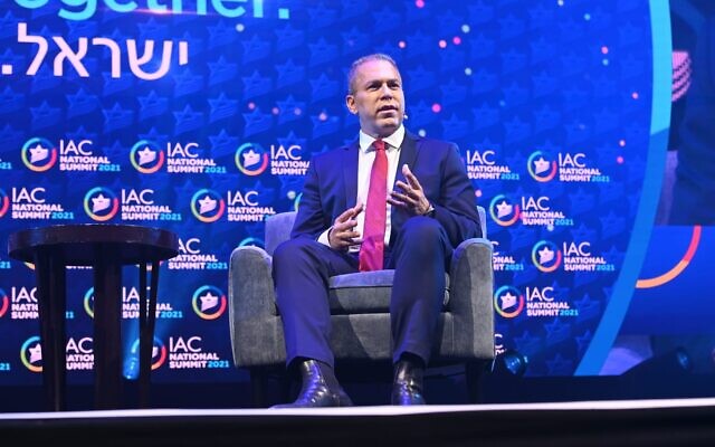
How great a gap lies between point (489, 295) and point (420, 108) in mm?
2925

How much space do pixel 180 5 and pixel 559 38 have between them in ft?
6.00

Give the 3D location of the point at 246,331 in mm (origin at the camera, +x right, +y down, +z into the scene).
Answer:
(-349, 339, 6031)

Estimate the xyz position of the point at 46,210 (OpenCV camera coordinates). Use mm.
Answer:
(-1333, -55, 8227)

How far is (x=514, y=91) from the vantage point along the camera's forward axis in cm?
905

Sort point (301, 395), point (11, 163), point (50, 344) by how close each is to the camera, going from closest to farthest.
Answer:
point (301, 395)
point (50, 344)
point (11, 163)

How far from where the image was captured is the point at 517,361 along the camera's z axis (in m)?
8.70

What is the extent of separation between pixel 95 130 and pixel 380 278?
113 inches

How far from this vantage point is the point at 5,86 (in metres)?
8.31

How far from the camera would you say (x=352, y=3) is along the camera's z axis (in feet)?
29.1

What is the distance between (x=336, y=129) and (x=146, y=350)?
2.60 metres

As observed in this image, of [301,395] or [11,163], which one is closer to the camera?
[301,395]

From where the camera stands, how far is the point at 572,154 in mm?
9000

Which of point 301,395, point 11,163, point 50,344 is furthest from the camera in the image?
point 11,163

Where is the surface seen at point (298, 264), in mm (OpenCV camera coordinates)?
(-168, 117, 5516)

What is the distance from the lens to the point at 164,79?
8.59m

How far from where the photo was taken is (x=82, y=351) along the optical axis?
8141 mm

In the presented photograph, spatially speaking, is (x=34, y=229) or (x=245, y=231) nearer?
(x=34, y=229)

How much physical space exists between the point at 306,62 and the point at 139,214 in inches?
42.2

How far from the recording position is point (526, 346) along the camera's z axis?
876 cm

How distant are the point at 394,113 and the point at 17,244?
1.31 m

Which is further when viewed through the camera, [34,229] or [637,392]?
[637,392]

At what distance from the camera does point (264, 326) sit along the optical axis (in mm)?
5988
